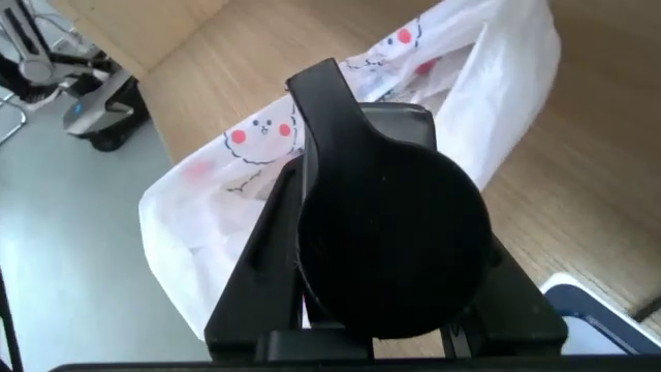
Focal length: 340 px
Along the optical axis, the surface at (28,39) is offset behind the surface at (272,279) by 1274mm.
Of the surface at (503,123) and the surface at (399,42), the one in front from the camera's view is the surface at (503,123).
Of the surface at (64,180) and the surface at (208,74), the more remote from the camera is the surface at (64,180).
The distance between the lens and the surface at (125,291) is 1334mm.
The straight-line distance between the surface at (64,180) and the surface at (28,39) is 753mm.
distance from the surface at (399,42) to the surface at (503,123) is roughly 147mm
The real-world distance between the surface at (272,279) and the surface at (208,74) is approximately 468mm.
